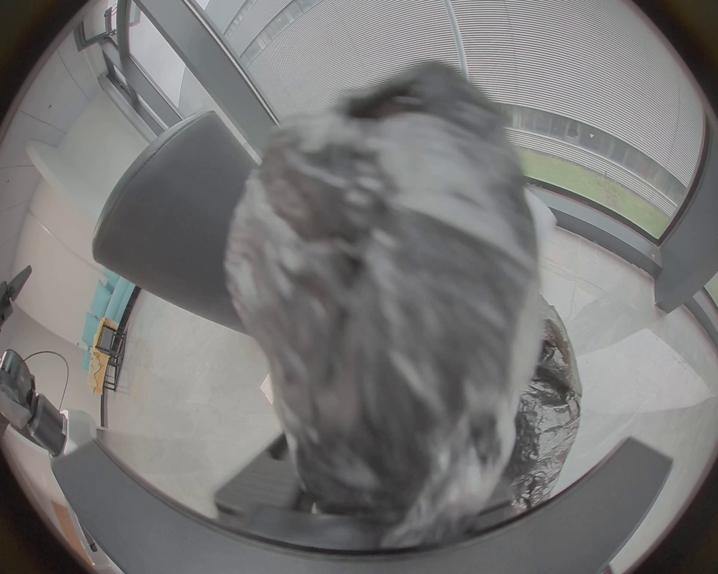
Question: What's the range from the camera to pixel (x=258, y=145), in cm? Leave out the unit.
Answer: 69.8

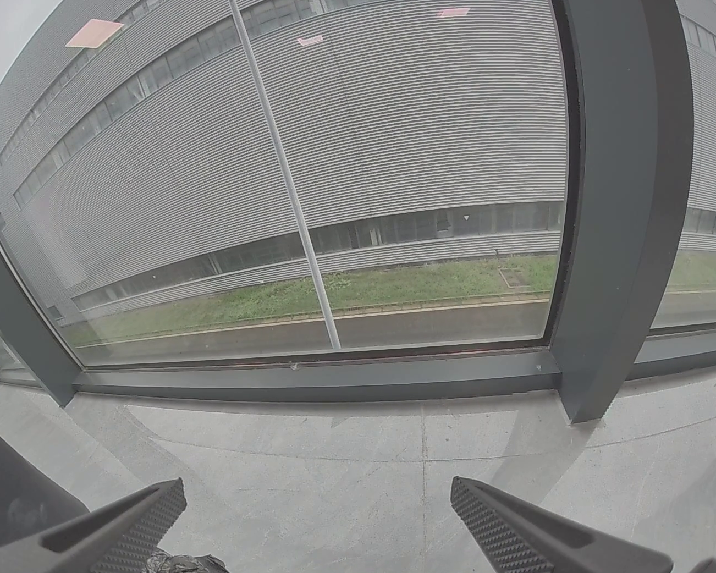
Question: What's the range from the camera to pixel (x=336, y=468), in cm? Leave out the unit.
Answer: 39.1

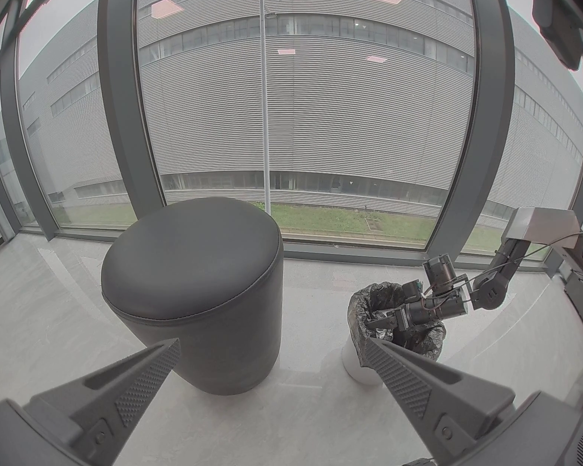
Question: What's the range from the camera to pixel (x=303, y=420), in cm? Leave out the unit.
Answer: 37.3

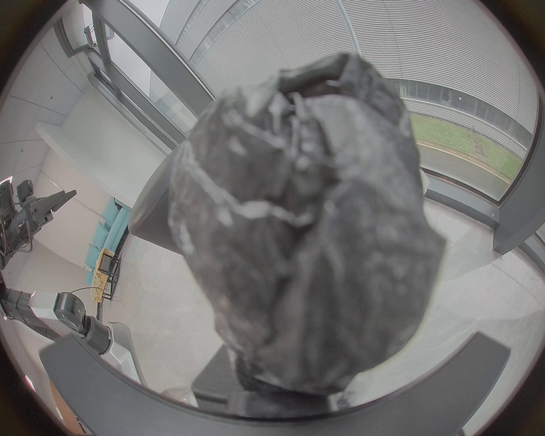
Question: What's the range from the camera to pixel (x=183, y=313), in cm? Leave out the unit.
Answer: 66.3

